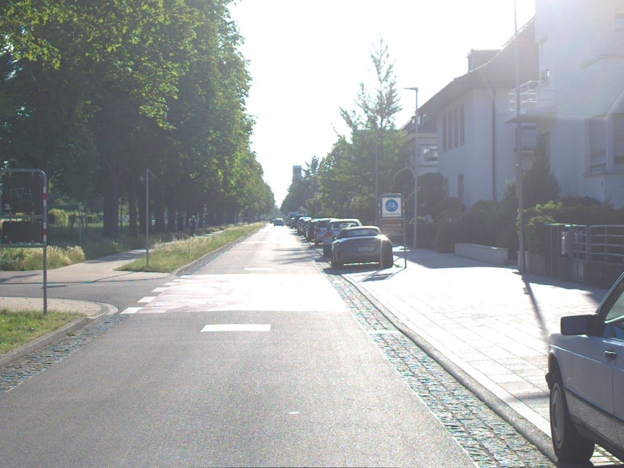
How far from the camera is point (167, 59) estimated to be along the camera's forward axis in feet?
162

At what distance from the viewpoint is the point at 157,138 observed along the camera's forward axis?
73.2 m

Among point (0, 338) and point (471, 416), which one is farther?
point (0, 338)

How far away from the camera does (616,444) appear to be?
727 cm

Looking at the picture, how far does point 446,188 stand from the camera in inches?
2549

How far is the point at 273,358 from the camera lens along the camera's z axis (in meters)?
14.7

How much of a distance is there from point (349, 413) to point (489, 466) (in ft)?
7.77

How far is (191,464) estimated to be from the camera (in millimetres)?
8270

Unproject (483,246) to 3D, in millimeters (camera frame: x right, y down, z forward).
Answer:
(5611, 414, 43917)

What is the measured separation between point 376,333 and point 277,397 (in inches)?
277

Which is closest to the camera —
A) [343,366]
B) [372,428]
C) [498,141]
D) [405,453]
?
[405,453]

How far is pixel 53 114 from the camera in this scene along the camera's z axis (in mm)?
49441

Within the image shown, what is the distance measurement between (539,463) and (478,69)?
2176 inches

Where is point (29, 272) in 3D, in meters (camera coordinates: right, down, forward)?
(-7.50, 1.00, 35.34)

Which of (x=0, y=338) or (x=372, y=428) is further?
(x=0, y=338)

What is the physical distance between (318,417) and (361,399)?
1.30 m

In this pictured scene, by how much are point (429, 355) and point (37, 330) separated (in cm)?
545

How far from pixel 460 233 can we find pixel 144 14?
29.5 meters

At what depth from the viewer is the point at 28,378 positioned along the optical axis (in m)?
13.1

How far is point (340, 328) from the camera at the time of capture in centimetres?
1904

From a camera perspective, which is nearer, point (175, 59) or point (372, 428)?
point (372, 428)

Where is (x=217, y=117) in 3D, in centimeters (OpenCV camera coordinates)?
(-488, -597, 6888)

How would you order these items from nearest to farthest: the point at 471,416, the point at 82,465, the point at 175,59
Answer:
the point at 82,465 → the point at 471,416 → the point at 175,59
